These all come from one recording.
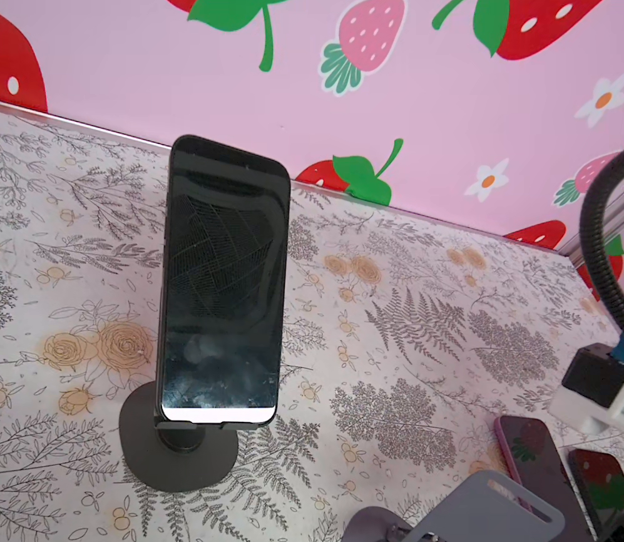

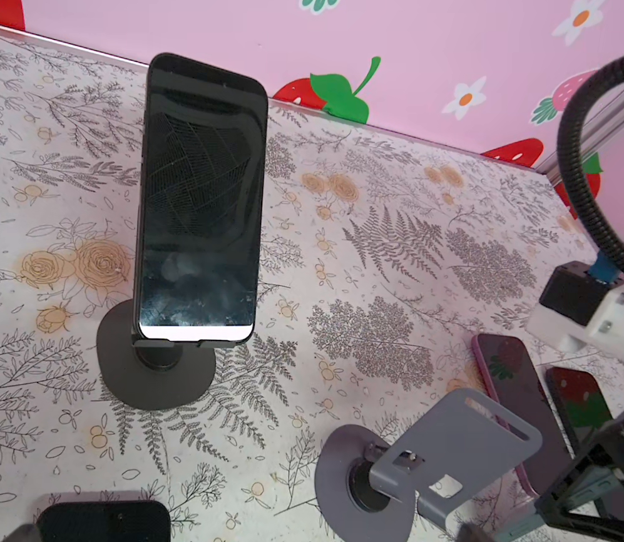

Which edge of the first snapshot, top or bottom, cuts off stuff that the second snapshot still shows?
bottom
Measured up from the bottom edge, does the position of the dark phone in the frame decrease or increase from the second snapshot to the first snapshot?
decrease
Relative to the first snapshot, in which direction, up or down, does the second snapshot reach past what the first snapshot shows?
down
